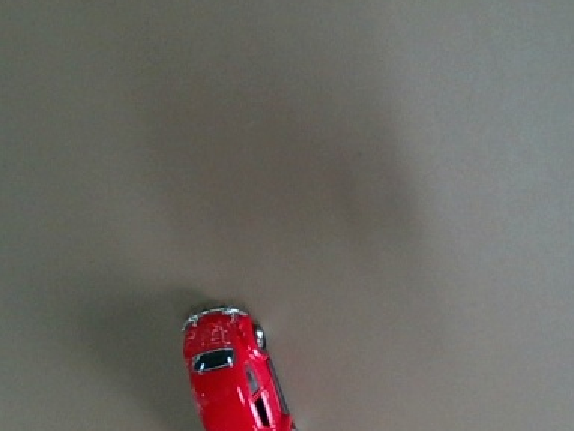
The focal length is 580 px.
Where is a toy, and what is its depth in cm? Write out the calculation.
Pixel: (238, 391)
Edges: (197, 405), (277, 379)
Apparent size = √((277 - 197)² + (405 - 379)²) = 84 px
Physical size ≈ 5.0 cm
Distance from the camera = focal length · physical size / apparent size = 580 · 5.0 / 84 = 34.5 cm
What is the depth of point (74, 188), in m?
0.341
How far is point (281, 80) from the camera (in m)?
0.313
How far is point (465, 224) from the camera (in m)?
0.326
